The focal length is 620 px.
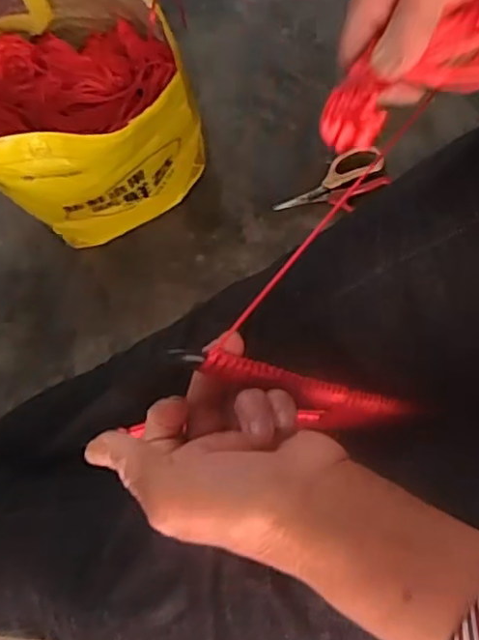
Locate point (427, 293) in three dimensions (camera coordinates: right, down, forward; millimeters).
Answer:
(116, -17, 367)

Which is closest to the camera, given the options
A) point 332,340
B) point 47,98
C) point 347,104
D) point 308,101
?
point 347,104

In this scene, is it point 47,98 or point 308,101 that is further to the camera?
point 308,101

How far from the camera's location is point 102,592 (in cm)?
37.6

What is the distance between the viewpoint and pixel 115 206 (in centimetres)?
71.0

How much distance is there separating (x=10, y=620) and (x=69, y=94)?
1.530ft

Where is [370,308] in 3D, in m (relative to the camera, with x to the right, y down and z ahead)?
(0.084, -0.008, 0.381)

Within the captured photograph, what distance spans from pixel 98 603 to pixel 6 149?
38.2 cm

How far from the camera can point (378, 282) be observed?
37.1 centimetres

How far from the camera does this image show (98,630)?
14.80 inches

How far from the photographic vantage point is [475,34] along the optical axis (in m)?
0.305

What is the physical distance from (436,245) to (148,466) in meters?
0.200

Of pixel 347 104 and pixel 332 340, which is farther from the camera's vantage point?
pixel 332 340

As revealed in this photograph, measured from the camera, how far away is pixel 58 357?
2.552ft

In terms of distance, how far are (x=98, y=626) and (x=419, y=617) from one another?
19.8 cm

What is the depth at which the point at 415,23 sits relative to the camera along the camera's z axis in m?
0.298

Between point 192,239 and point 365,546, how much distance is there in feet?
1.841

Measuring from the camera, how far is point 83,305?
2.588 feet

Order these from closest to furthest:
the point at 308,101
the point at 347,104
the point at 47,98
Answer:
the point at 347,104
the point at 47,98
the point at 308,101

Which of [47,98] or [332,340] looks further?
[47,98]

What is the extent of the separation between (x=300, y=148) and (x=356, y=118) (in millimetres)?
469

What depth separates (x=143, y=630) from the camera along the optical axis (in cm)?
36.8

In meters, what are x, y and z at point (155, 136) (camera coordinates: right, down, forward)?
(-0.078, -0.180, 0.610)
